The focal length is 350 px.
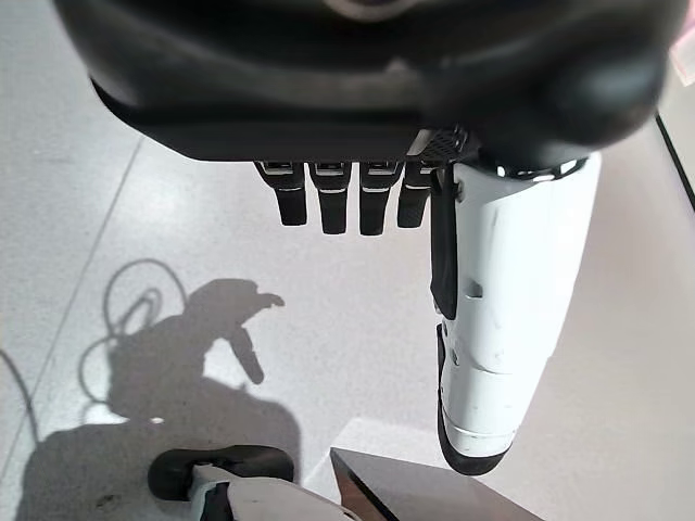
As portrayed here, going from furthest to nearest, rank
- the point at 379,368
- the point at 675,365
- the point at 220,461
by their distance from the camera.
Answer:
the point at 675,365
the point at 379,368
the point at 220,461

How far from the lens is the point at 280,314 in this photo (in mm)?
584

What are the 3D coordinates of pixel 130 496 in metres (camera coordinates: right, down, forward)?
(-0.278, 0.295, 0.434)

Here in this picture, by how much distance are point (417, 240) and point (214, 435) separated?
1.688ft

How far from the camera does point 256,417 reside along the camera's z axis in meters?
0.521

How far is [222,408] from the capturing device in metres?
0.506

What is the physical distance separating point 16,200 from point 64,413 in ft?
0.955

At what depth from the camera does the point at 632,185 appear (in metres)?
1.294

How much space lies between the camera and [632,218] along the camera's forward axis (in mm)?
1211

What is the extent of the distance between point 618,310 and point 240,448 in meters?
1.045

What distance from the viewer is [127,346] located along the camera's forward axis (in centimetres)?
48.0

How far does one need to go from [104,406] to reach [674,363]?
1413mm

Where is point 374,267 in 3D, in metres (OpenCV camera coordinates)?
(0.035, 0.021, 0.695)

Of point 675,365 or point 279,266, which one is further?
point 675,365

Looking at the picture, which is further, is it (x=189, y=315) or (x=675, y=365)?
(x=675, y=365)

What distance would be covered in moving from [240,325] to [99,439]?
0.215 m

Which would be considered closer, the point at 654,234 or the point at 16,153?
the point at 16,153

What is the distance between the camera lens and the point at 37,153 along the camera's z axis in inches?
19.80

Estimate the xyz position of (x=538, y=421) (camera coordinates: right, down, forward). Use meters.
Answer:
(0.386, 0.350, 0.749)

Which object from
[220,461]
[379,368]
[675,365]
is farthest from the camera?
[675,365]

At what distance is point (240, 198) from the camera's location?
0.616 m

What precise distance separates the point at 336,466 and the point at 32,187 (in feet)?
1.957

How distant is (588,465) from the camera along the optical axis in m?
0.773
